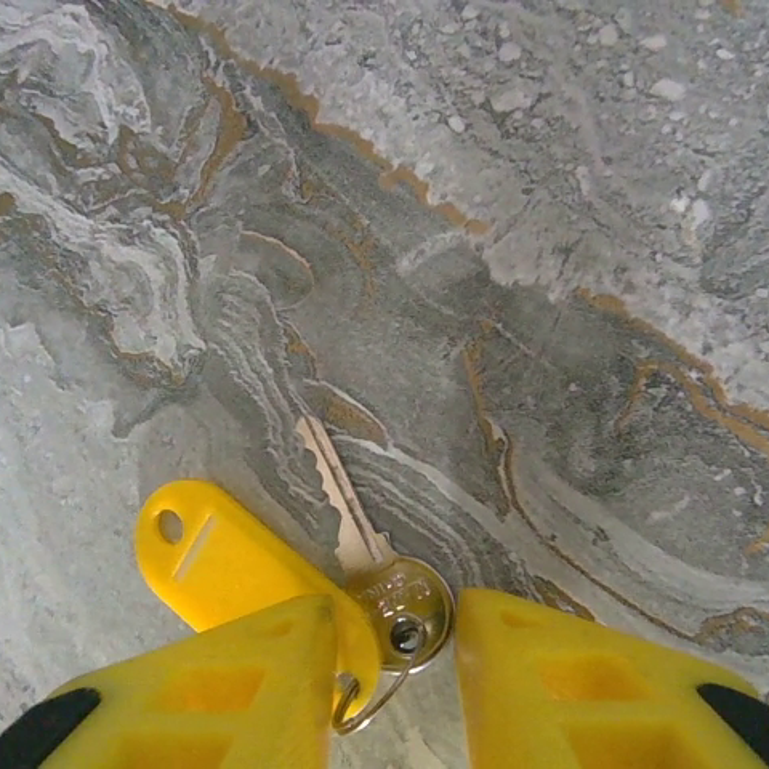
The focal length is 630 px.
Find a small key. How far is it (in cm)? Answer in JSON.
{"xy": [406, 596], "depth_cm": 9.6}
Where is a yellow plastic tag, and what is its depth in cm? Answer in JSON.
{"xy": [213, 561], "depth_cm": 10.1}
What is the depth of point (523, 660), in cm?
7.0
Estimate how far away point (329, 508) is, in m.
0.101
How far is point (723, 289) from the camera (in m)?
0.088
